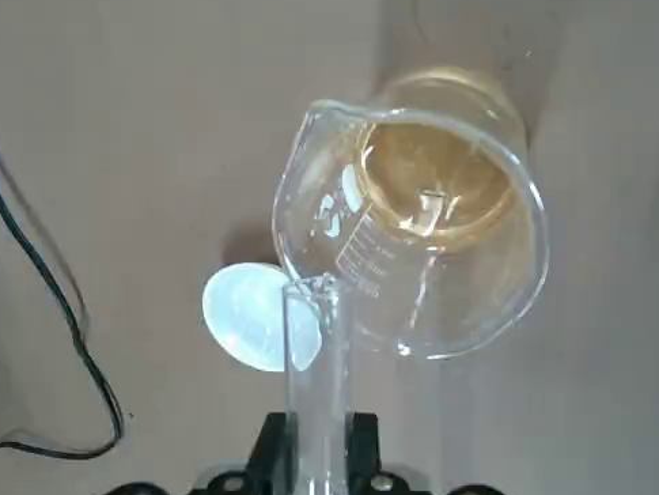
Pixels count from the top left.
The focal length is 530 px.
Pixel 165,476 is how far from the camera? Roughly 41.7 cm.
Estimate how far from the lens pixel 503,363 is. Depth: 27.3 cm.
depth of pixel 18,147 Pixel 18,147 sits about 30.0 cm away.
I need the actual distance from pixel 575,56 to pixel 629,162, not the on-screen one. ~4.9 cm
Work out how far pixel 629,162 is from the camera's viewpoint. 20.9 cm from the camera.
